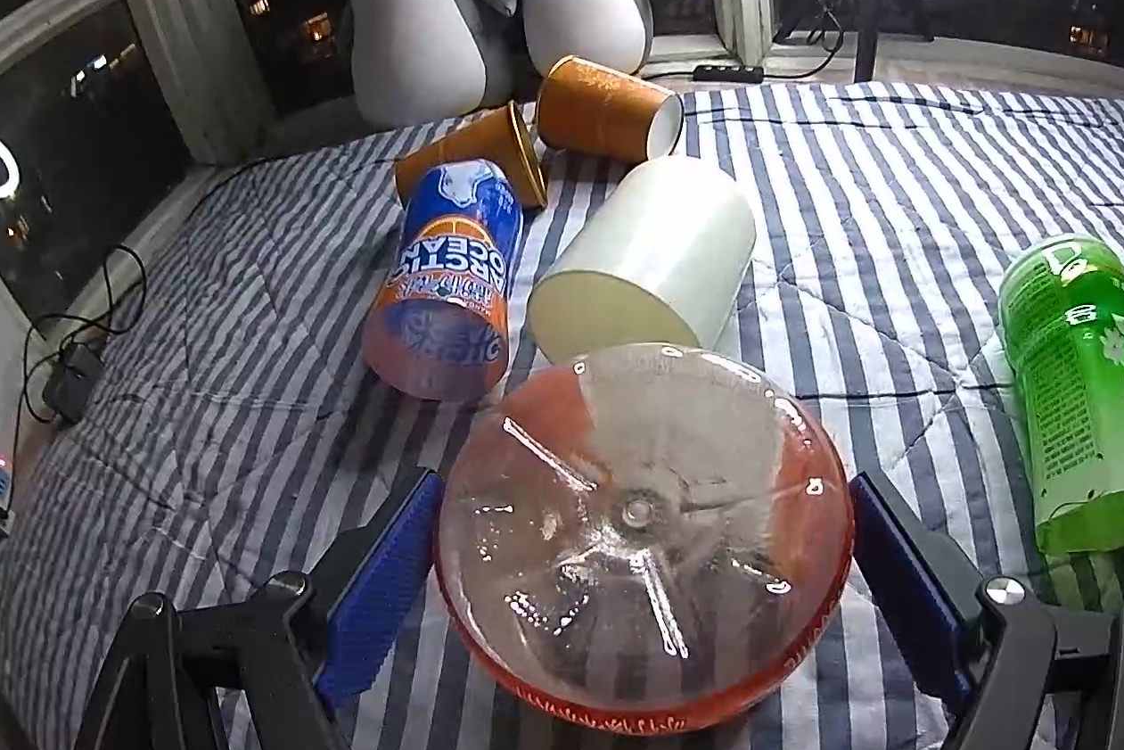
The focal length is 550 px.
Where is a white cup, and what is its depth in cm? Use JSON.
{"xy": [652, 269], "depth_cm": 18.3}
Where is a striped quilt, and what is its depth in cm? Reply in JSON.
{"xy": [237, 434], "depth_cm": 23.6}
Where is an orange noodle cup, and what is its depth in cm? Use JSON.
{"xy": [594, 108], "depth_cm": 33.3}
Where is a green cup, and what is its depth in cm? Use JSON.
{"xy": [1103, 470], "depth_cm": 11.6}
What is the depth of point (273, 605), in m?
0.06
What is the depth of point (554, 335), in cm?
20.9
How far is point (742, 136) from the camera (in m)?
0.37
